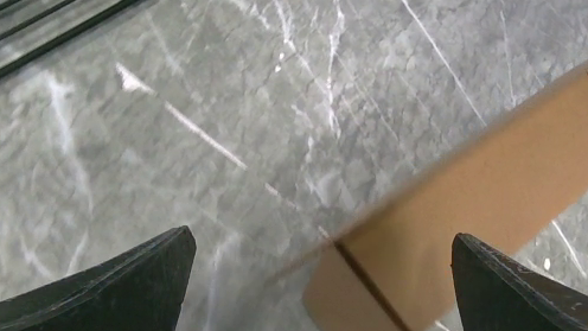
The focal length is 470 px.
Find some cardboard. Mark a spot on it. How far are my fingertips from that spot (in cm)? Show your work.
Where the fingertips would meet: pixel (320, 243), depth ≈ 14.9 cm
Cardboard: pixel (381, 286), depth ≈ 17.5 cm
Forward = object depth - fingertip depth = 17.5 - 14.9 = 2.6 cm
Right of the fingertips ≈ 2.2 cm
Down from the fingertips ≈ 1.9 cm
Distance = √(forward² + right² + down²) = √(2.6² + 2.2² + 1.9²) = 3.9 cm
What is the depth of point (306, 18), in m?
0.328
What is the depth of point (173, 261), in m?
0.134
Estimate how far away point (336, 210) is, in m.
0.286
